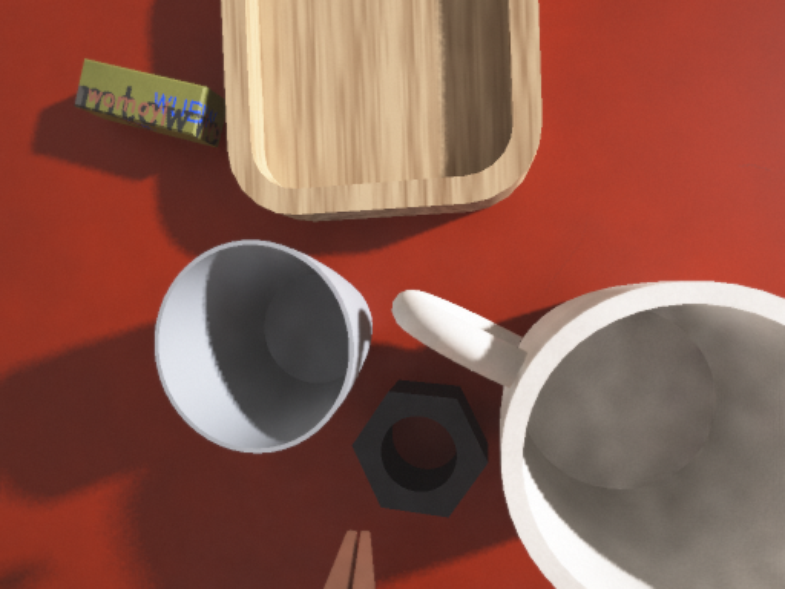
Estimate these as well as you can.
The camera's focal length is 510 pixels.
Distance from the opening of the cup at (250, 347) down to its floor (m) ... 0.052
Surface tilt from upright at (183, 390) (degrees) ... 5
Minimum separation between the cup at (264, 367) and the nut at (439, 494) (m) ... 0.011
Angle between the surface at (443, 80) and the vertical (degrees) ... 90
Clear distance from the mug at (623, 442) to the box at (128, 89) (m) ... 0.097
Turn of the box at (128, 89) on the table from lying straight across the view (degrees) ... 16
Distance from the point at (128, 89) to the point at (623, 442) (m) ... 0.211
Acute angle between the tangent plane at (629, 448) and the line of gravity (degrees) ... 90
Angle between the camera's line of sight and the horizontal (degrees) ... 79
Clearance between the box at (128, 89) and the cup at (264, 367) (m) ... 0.056
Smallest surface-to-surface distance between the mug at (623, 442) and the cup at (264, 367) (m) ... 0.010
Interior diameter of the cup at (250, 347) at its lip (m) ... 0.054
